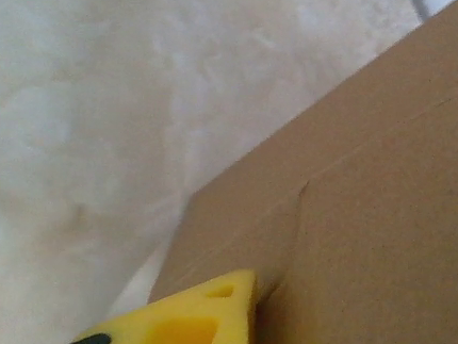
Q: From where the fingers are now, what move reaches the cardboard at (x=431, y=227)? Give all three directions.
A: Right: 2.5 centimetres, up: 2.6 centimetres, back: 1.0 centimetres
